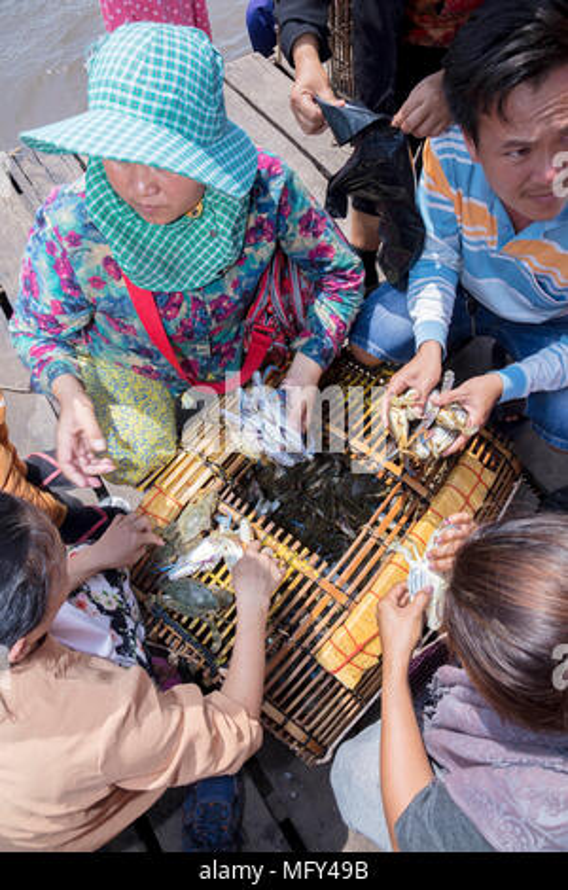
> Give an estimate of the distance between the black plastic bag at (377, 184) and the green and white bucket hat at (167, 137). Report lengths in metres. Answer in JSON.
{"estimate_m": 0.45}
> Find the distance between the black plastic bag at (377, 184) and the camera. Report lengths in metres. Answer in JSON.
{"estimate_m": 1.37}
> The green and white bucket hat at (167, 137) or the woven bamboo basket at (309, 578): which one is nearer the camera? Answer in JSON.
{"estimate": "green and white bucket hat"}
> From the camera, how far is the woman wearing bucket hat at (167, 258)? Report lengths in metres. Answer in JSON.
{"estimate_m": 1.26}
> How far off is pixel (313, 309) from whoever took this picture? Report lengths in metres. Answer in JSON.
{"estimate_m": 1.45}
> In this picture, how far from the camera is pixel (525, 616)? Report lengths in metres. Answer in JSON.
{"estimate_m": 0.91}
> What depth does the camera see pixel (99, 633) at? Report lengths in metres. Answer in JSON.
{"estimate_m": 1.24}
